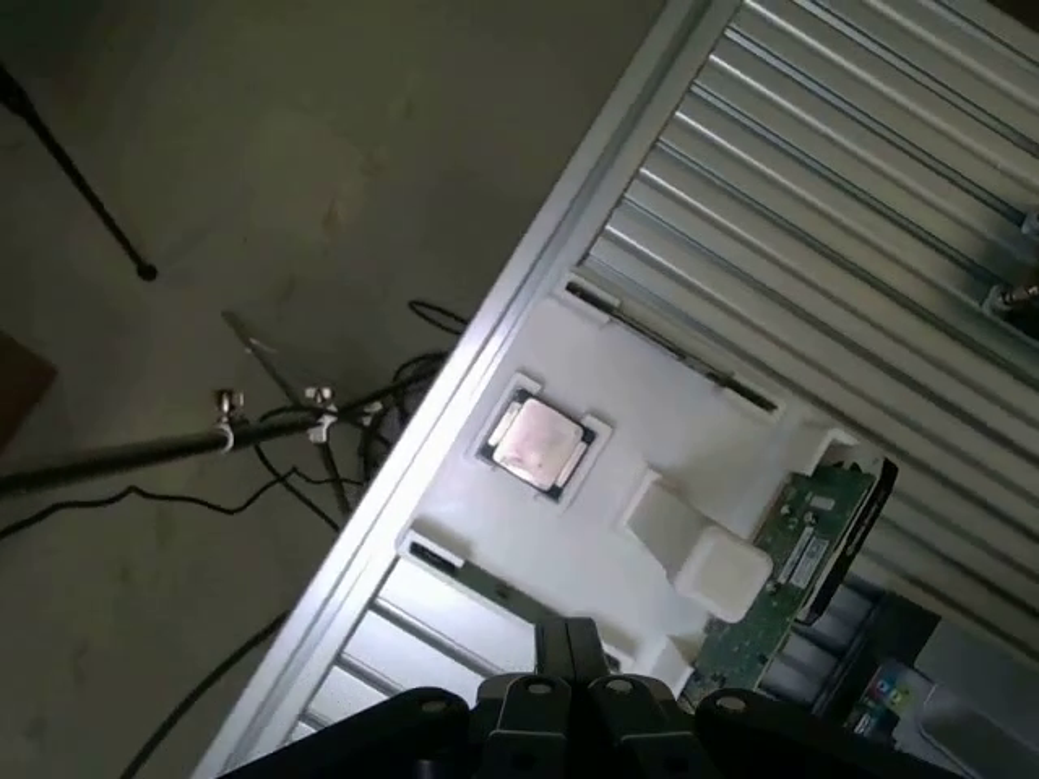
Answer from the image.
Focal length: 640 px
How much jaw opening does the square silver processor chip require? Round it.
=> 5 centimetres
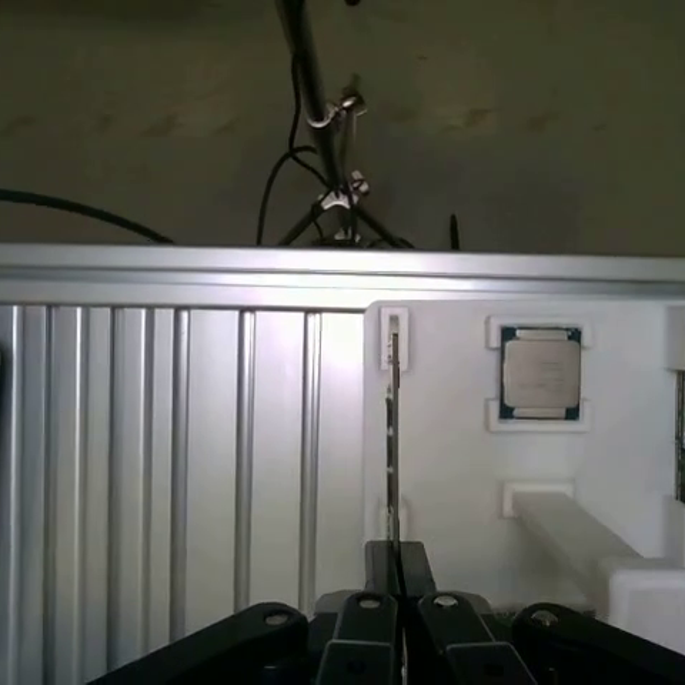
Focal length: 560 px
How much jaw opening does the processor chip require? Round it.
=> 4 centimetres
